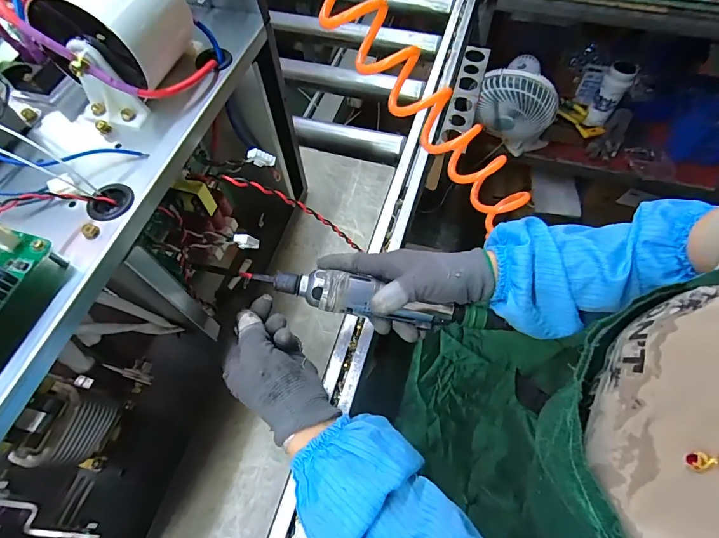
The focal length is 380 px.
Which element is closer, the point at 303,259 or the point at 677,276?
the point at 677,276

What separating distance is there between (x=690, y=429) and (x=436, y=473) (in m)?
0.322

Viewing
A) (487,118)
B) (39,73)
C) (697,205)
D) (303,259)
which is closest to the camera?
(39,73)

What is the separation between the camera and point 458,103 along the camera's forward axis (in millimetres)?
685

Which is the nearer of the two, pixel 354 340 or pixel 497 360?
pixel 354 340

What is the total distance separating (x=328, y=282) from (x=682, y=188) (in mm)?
1134

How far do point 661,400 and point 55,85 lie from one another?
18.79 inches

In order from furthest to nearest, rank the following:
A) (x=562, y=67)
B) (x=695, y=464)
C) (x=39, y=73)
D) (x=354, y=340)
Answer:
(x=562, y=67) → (x=354, y=340) → (x=39, y=73) → (x=695, y=464)

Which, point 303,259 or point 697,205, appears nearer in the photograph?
point 697,205

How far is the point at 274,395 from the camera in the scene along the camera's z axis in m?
0.328

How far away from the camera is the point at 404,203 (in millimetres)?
556

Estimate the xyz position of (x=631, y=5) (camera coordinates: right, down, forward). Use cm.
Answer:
(51.4, -50.0, 72.8)

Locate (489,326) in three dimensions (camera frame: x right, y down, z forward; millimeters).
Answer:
(136, 60, 402)

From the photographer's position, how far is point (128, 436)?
42.1 centimetres

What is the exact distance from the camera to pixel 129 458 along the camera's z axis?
41.0cm

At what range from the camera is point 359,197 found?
1.854ft

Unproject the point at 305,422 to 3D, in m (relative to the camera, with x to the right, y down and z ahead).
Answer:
(-0.045, 0.129, 0.323)

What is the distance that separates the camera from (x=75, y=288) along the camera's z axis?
24.1 cm

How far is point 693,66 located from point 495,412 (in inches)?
54.23

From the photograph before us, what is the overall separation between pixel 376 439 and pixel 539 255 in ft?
0.739

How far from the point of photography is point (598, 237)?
1.182 feet

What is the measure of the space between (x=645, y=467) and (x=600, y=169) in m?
1.040

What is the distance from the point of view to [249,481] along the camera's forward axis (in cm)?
39.7
